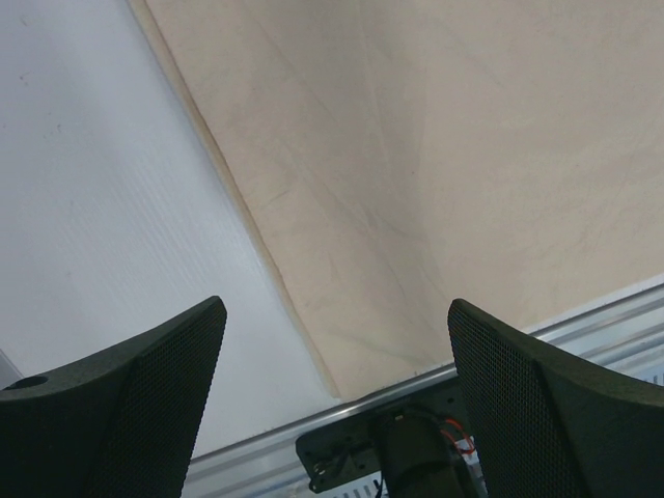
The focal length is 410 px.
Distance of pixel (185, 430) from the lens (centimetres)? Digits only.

11.1

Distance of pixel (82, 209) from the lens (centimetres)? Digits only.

26.8

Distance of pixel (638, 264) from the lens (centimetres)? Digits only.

35.9

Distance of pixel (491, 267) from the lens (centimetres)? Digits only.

33.5

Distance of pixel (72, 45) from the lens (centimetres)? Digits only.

23.2

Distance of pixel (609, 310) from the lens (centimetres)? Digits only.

37.3

